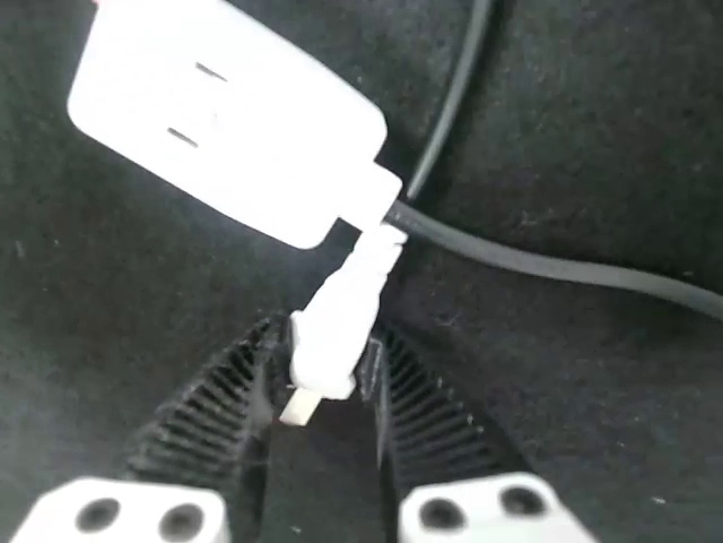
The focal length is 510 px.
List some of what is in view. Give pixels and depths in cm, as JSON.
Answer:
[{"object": "two-prong plug", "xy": [340, 318], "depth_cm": 11.1}, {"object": "outlet socket", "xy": [227, 129], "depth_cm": 8.8}]

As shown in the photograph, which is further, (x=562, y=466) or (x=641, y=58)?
(x=562, y=466)

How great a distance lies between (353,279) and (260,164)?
32mm

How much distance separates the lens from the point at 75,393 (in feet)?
0.455

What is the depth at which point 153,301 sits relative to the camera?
0.406 ft

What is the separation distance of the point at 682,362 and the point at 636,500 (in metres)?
0.045

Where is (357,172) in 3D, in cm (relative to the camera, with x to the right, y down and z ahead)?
(0.0, -1.7, 9.4)

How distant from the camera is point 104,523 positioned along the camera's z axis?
74 millimetres

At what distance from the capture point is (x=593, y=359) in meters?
0.120

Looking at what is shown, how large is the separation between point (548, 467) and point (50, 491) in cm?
14.7

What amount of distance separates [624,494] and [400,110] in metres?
0.117

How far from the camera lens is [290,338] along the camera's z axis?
118 mm

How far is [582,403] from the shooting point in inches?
4.94

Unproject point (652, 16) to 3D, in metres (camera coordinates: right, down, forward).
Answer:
(0.051, -0.043, 0.089)

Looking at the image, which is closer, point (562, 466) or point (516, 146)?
point (516, 146)

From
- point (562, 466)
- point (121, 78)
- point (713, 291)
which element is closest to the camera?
point (121, 78)

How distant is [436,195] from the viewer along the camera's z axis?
10.6cm

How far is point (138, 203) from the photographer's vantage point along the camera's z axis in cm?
11.3
